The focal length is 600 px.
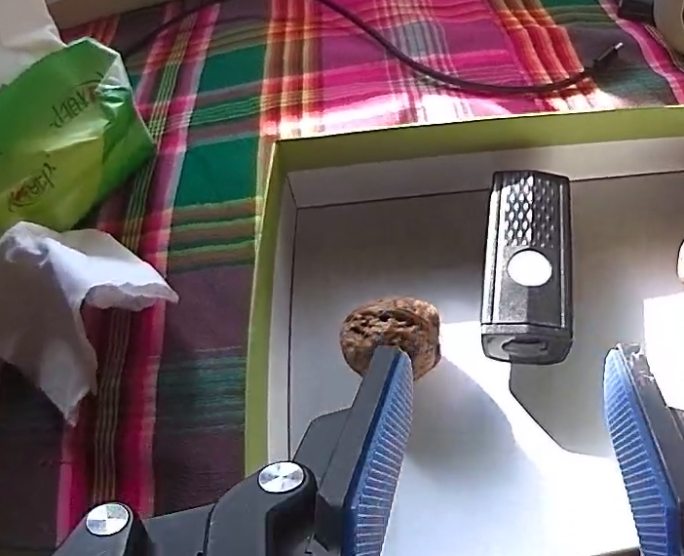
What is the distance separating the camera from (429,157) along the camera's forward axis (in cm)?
20.8

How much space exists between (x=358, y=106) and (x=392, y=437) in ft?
0.609

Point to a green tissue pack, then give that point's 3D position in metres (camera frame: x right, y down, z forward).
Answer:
(20,150), at (-0.140, -0.047, 0.226)

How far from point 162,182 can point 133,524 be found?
195mm

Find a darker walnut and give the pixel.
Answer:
(391, 331)

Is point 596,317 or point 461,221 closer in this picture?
point 596,317

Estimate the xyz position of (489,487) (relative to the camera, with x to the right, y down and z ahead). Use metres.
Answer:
(0.038, 0.059, 0.158)

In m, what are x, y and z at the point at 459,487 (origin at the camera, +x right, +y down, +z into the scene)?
(0.030, 0.059, 0.160)

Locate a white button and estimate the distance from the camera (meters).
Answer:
(529, 262), 0.173 meters

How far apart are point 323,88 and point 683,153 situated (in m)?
0.165

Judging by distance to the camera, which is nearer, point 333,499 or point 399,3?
point 333,499

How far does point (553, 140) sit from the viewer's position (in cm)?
20.0

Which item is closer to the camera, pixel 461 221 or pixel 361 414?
pixel 361 414

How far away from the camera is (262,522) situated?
78 millimetres

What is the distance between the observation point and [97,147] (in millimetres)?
229

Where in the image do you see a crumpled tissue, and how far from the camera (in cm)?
[59,297], 18.4 cm

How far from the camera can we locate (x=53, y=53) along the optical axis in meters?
0.239

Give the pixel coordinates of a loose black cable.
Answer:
(409, 60)

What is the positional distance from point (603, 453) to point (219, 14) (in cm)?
31.8

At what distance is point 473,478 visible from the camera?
0.161 m

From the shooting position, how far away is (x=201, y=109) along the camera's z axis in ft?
0.921

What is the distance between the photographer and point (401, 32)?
0.295m
